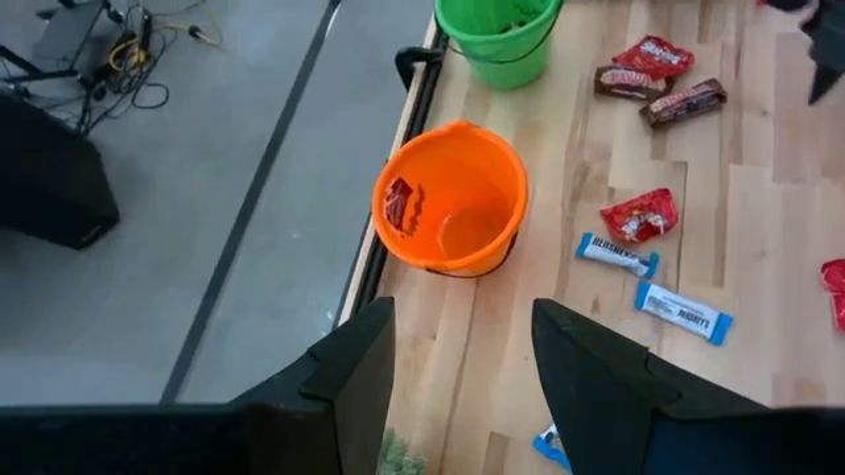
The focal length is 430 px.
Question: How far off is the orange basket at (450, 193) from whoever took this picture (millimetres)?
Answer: 557 mm

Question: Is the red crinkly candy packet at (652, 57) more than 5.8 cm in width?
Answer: yes

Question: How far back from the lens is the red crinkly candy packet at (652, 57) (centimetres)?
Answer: 57.2 cm

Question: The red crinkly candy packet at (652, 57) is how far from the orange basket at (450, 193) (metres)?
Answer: 0.331 m

